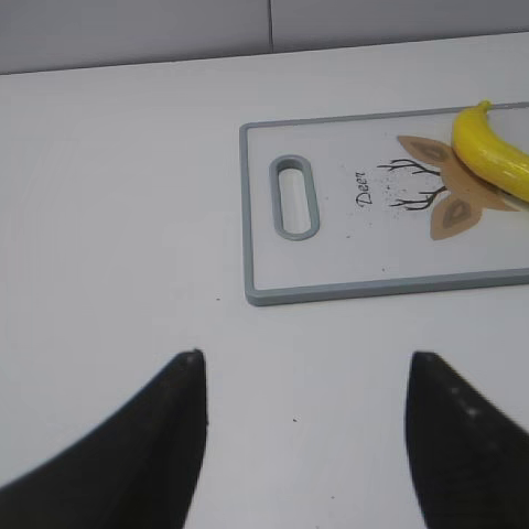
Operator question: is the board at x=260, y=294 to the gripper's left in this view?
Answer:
yes
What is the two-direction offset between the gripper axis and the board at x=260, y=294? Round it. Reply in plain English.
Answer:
You'd move 3 centimeters left and 11 centimeters down.
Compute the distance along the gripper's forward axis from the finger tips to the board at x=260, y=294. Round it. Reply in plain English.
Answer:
That'd be 28 centimeters.
